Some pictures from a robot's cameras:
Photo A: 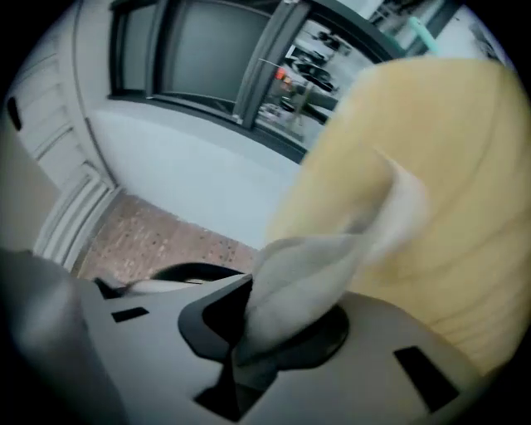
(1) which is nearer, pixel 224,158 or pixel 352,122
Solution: pixel 352,122
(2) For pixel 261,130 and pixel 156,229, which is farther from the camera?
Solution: pixel 156,229
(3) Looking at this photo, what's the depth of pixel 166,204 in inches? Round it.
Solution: 45
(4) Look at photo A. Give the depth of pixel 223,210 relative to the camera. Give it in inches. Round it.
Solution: 41
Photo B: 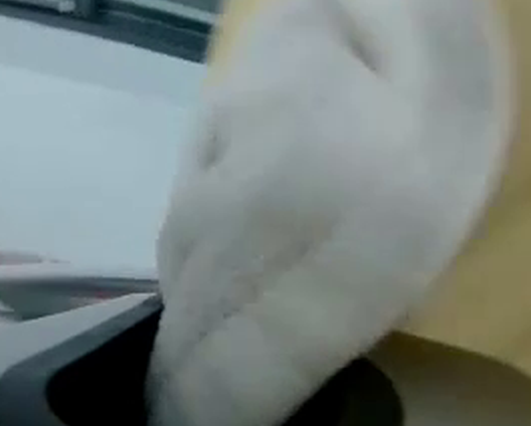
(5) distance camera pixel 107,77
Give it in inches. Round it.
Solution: 24
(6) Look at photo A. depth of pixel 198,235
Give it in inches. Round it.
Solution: 53
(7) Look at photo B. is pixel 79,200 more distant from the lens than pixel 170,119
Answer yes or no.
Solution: yes
